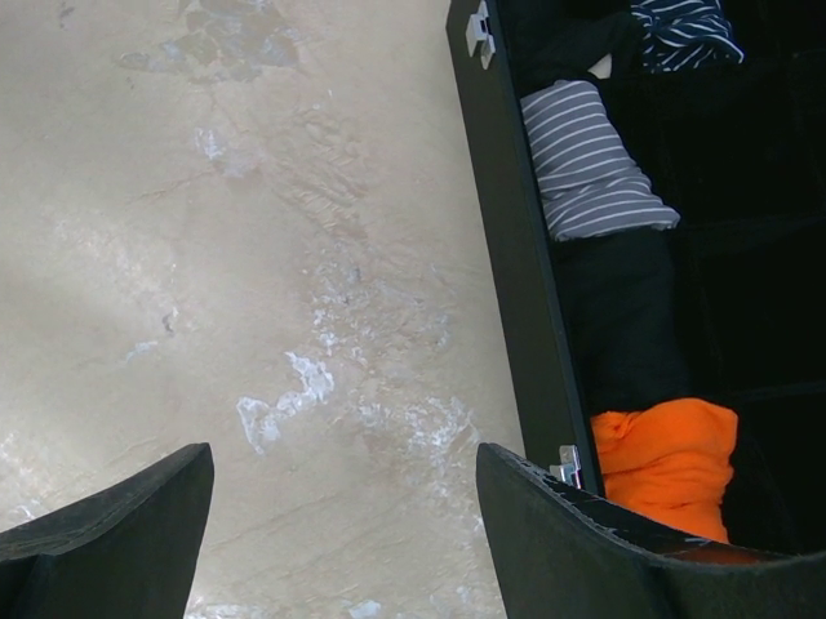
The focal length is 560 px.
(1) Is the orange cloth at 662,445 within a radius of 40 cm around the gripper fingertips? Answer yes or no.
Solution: yes
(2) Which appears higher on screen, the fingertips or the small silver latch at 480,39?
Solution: the small silver latch at 480,39
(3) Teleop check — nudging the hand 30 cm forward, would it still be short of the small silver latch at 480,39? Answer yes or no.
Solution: no
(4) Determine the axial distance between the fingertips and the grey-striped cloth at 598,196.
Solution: 16.3 cm
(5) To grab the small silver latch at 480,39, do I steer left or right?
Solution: right
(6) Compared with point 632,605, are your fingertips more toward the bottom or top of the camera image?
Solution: top
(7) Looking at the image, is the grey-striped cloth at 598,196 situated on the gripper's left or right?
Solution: right
